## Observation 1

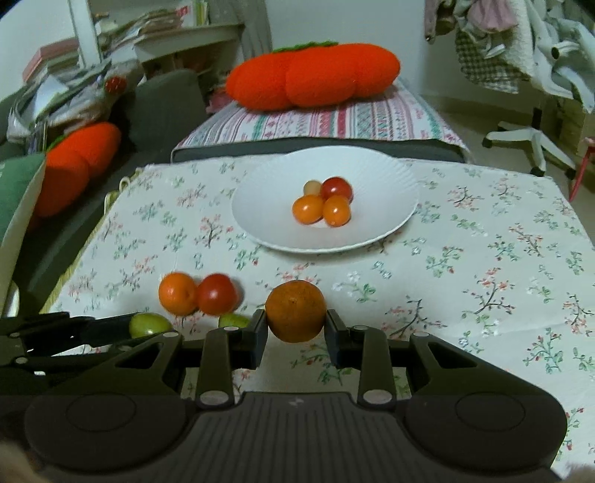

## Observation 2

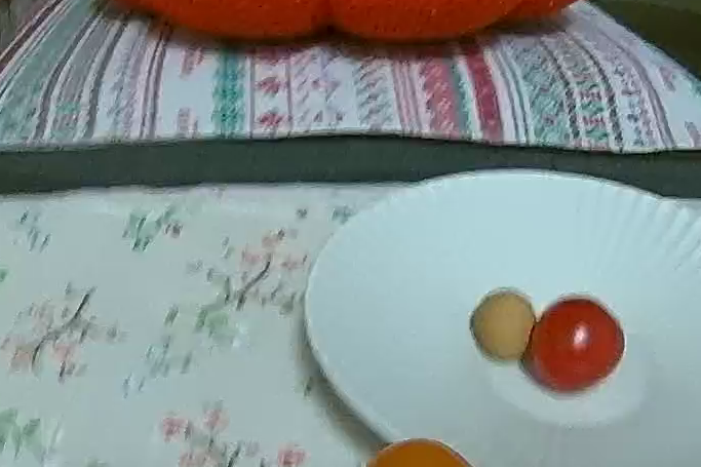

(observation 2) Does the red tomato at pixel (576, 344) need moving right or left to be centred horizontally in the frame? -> Left.
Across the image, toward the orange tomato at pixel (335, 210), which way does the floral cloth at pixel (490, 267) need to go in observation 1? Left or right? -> Left.
